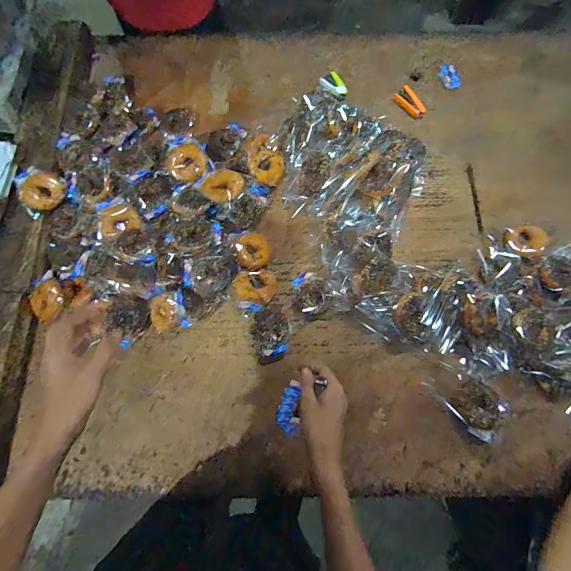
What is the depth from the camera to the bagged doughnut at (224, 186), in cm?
86.5
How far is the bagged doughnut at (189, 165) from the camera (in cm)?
89.2
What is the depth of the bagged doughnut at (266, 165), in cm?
91.6
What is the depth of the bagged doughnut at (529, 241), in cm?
87.2
